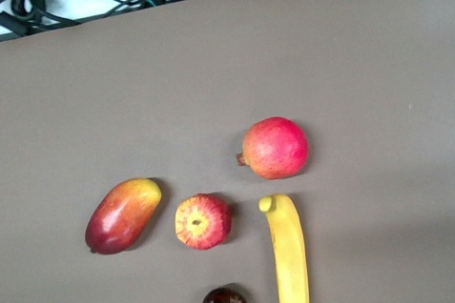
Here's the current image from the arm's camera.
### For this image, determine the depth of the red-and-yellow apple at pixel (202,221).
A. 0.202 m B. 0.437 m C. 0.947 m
B

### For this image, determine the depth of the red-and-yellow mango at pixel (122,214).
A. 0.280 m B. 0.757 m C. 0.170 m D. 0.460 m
D

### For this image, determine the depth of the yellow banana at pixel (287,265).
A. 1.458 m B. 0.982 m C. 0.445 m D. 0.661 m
C

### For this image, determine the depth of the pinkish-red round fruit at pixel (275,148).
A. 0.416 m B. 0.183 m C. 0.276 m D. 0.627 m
A

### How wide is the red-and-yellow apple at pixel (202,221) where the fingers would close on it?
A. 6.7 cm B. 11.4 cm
A

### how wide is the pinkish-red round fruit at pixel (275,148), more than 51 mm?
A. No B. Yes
B

